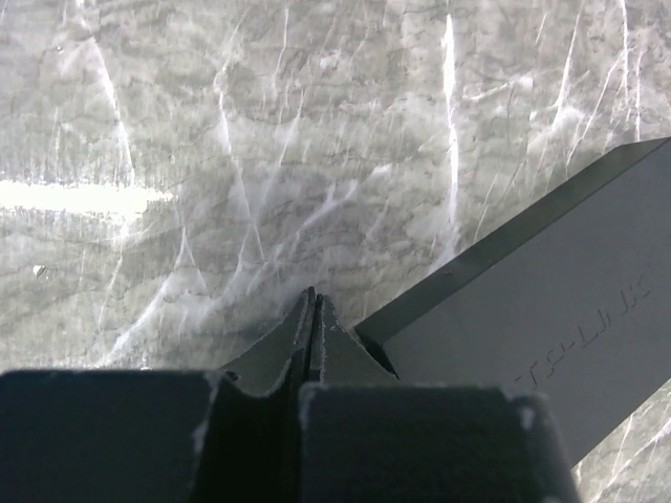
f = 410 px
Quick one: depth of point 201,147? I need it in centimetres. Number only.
14
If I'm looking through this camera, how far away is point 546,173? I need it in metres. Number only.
0.18
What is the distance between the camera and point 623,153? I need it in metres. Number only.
0.18
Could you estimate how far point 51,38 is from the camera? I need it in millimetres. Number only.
122
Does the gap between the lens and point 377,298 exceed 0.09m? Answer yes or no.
Yes.
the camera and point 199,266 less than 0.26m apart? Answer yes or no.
Yes.
